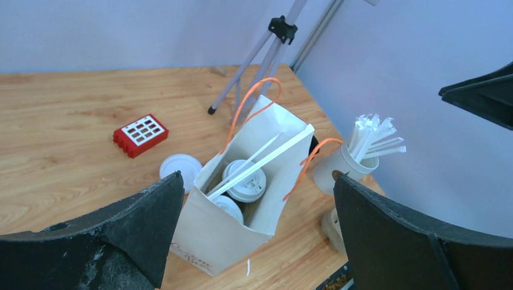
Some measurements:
[request] In gripper-forward terms, how far away is the bag near (214, 241) from the tips? Roughly is fine.
[reply] 5 cm.
[request] Which way is the round white plastic lid near (246, 191) from the fingertips, left or right, and how far? Roughly is fine.
[reply] Left by 3 cm.
[request] If the gripper moves 41 cm in the direction it points, is it still short of the round white plastic lid near (246, 191), or not?
[reply] No.
[request] L/R offset to the bag near (214, 241) from the tips? Roughly is fine.
[reply] Left by 7 cm.
